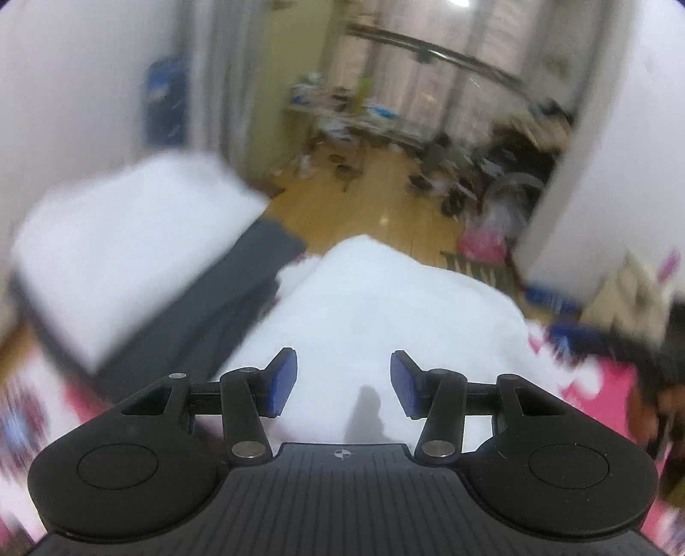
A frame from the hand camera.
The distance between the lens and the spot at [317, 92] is 1.54 m.
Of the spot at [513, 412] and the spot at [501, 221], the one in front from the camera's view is the spot at [513, 412].
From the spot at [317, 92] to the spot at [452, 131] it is 1.54 m.
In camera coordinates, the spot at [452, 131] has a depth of 2.54 m.
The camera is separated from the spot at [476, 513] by 0.04 m.
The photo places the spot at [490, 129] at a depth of 1.52 m.
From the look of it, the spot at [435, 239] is 1.68 m from the camera.
